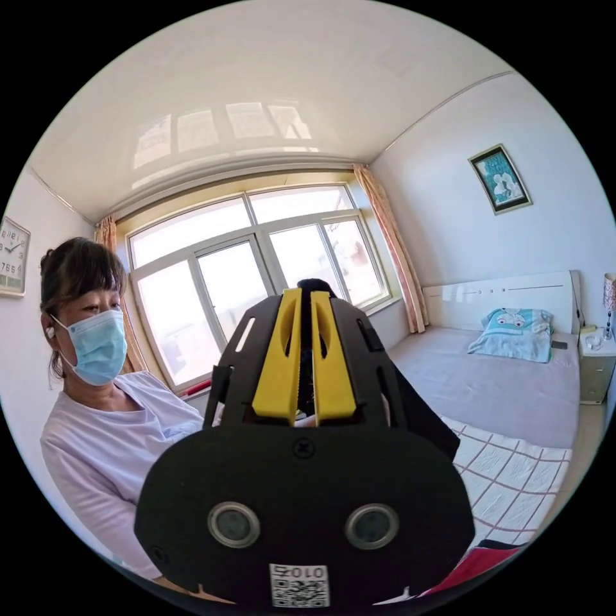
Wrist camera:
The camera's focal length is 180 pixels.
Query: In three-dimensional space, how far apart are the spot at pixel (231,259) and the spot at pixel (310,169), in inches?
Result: 51.4 inches.
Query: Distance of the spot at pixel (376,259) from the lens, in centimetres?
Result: 209.6 centimetres.
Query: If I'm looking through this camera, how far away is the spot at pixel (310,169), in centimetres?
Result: 160.2 centimetres.
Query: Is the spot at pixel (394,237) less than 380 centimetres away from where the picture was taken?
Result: Yes.
